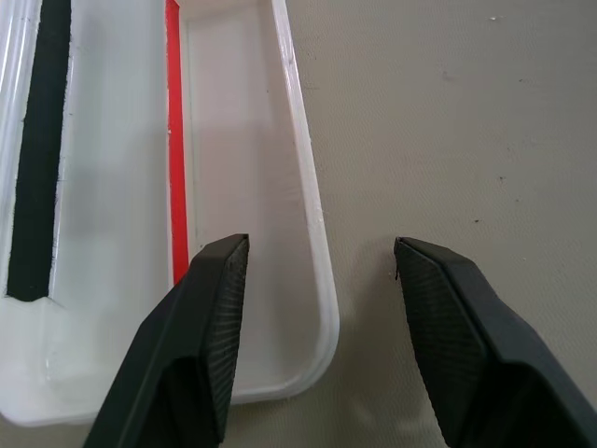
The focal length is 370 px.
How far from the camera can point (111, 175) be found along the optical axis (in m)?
0.124

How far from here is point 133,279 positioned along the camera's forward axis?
11.1 centimetres

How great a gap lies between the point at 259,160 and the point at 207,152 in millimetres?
19

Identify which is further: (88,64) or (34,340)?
(88,64)

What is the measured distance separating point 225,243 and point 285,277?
0.086ft

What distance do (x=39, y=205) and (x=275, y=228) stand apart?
3.02 inches

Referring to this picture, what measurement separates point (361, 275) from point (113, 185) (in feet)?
0.285

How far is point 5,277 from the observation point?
10.4 centimetres

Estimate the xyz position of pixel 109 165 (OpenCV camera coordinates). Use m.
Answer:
(-0.065, -0.021, 0.126)

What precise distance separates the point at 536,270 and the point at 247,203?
8.5 centimetres

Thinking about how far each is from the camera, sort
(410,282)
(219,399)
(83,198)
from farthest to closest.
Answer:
(83,198)
(410,282)
(219,399)

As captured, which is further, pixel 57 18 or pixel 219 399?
pixel 57 18

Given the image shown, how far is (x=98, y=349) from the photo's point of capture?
10.6cm

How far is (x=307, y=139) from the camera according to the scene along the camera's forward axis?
4.34 inches

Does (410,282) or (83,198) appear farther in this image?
(83,198)

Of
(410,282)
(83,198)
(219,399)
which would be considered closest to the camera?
(219,399)

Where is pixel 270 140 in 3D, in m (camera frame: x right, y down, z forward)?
(-0.009, -0.028, 0.119)

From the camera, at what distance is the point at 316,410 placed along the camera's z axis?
3.57 inches

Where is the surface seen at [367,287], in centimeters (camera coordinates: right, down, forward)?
(1.9, 1.7, 10.0)

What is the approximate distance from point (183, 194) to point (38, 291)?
0.171ft

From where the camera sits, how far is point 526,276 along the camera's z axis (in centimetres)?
9.7

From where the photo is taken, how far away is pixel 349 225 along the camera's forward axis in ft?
0.348

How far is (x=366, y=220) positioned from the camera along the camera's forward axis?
0.106m
